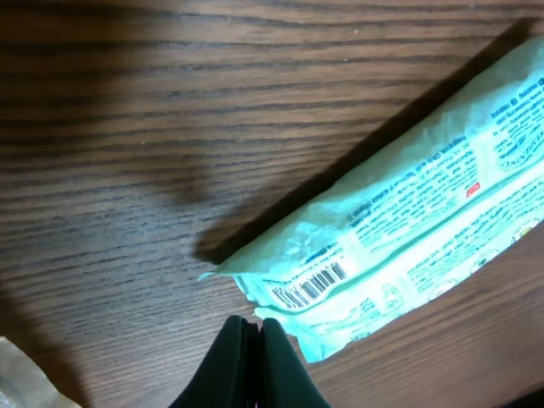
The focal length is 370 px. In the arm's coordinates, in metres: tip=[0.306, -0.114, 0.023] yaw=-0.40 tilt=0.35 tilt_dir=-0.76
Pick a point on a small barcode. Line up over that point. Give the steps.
Small barcode: pixel (297, 296)
Spot straight below the gripper: (218, 262)
Offset right in the picture ≈ 0.021 m
Offset up in the picture ≈ -0.007 m
Picture right, in the arm's axes = (cos(yaw), sin(yaw)) = (cos(-0.40), sin(-0.40)) = (0.921, -0.389)
Picture up, in the arm's axes = (-sin(yaw), cos(yaw)) = (0.389, 0.921)
Move = offset right * picture right + offset up * picture up = 0.021 * (0.921, -0.389) + (-0.007) * (0.389, 0.921) = (0.017, -0.015) m
New position = tip + move = (0.306, -0.114) + (0.017, -0.015) = (0.323, -0.129) m
Distance to move = sqrt(0.017^2 + (-0.015)^2) = 0.023 m
Lined up to begin with (within 0.02 m)? 0.023 >= 0.02, so no
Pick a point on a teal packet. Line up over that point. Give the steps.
Teal packet: pixel (427, 210)
Spot straight below the gripper: (218, 262)
Offset right in the picture ≈ 0.060 m
Offset up in the picture ≈ 0.020 m
Picture right, in the arm's axes = (cos(yaw), sin(yaw)) = (cos(-0.40), sin(-0.40)) = (0.921, -0.389)
Picture up, in the arm's axes = (-sin(yaw), cos(yaw)) = (0.389, 0.921)
Move = offset right * picture right + offset up * picture up = 0.060 * (0.921, -0.389) + 0.020 * (0.389, 0.921) = (0.063, -0.005) m
New position = tip + move = (0.306, -0.114) + (0.063, -0.005) = (0.369, -0.119) m
Distance to move = sqrt(0.063^2 + (-0.005)^2) = 0.063 m
Lined up to begin with (within 0.02 m)? 0.063 >= 0.02, so no
